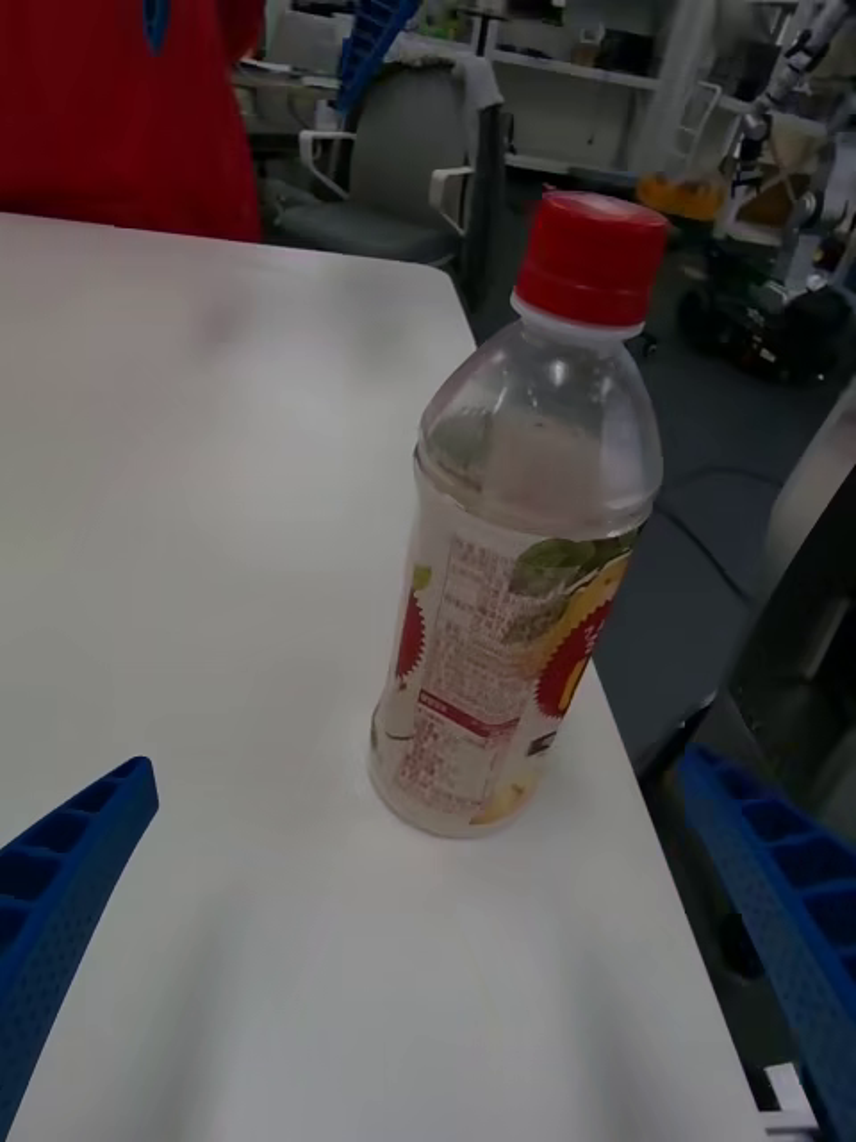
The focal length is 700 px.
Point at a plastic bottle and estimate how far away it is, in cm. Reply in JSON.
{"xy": [518, 536], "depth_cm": 17.6}
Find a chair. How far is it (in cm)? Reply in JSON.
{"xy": [384, 161], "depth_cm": 263.5}
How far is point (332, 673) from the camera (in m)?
0.31
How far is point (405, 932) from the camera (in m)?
0.23
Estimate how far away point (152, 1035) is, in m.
0.20
